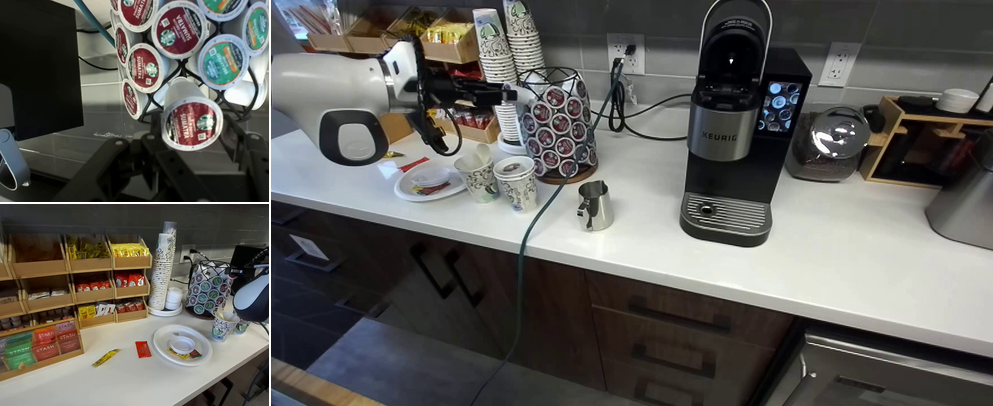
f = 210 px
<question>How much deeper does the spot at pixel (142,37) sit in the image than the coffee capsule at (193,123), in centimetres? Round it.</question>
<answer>6 cm.</answer>
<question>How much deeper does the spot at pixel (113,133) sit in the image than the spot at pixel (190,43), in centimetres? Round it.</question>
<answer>58 cm.</answer>
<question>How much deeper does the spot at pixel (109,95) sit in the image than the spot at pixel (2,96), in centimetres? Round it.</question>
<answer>31 cm.</answer>
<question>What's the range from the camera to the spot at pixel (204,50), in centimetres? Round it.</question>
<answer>18 cm.</answer>
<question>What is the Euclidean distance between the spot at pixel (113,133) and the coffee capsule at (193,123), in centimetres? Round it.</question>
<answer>63 cm.</answer>
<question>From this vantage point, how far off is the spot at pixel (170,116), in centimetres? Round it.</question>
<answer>16 cm.</answer>
